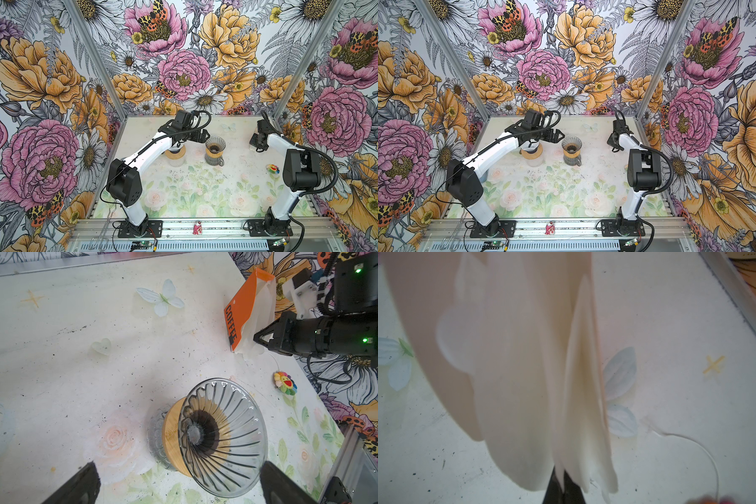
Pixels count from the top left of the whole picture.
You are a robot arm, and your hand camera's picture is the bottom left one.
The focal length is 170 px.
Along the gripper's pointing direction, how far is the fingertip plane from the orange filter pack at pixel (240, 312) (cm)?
36.9 centimetres
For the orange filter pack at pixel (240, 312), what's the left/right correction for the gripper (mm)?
right 152 millimetres
